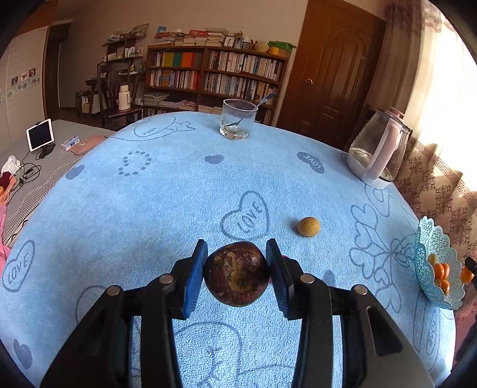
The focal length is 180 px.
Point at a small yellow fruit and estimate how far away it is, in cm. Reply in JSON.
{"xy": [309, 227], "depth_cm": 20.6}
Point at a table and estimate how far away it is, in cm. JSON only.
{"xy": [149, 209], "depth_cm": 19.7}
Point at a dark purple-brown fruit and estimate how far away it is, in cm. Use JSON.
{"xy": [237, 275], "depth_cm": 10.0}
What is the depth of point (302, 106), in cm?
168.7
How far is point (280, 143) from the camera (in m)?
0.409
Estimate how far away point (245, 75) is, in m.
1.503
